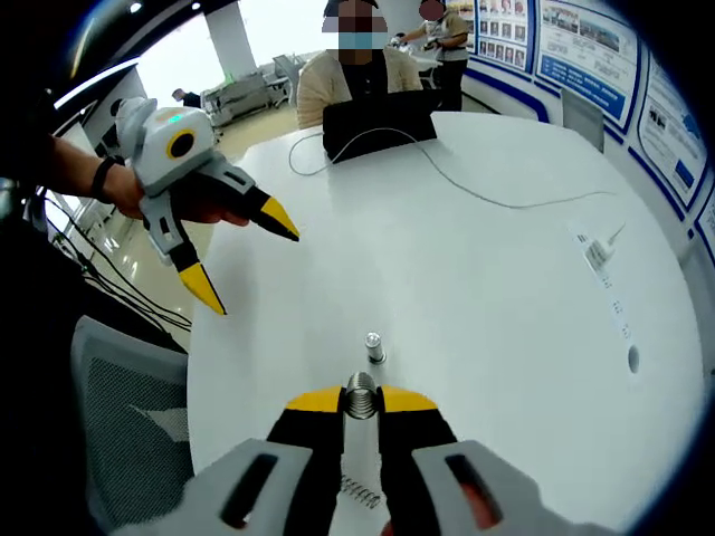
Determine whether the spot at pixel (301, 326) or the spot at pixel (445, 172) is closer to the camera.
the spot at pixel (301, 326)
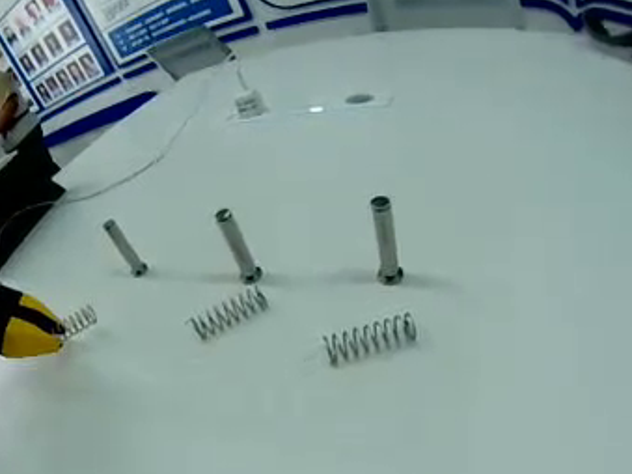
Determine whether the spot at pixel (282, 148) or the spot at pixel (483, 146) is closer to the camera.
the spot at pixel (483, 146)
